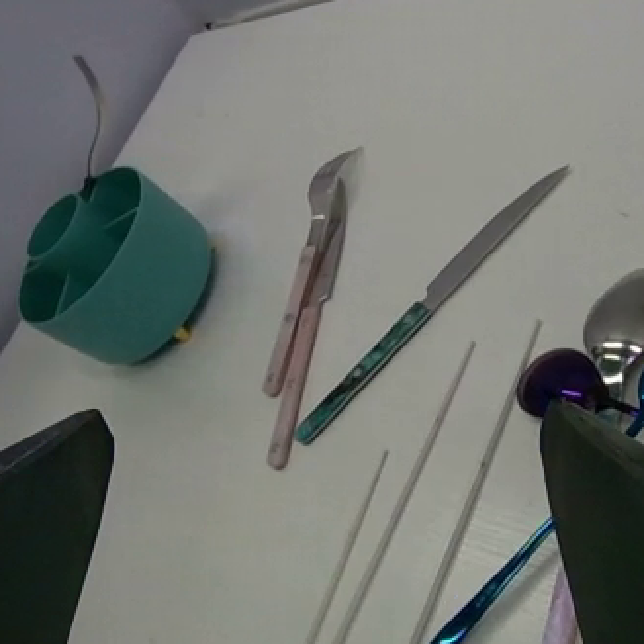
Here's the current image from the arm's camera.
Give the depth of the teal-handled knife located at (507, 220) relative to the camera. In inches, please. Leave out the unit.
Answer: 18.4
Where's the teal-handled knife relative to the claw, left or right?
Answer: right
